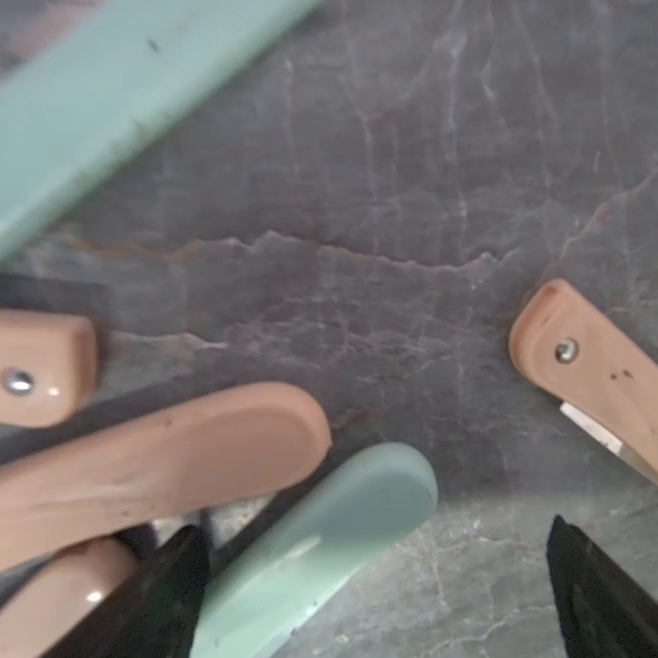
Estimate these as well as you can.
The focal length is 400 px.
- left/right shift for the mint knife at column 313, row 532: left 1.4 cm
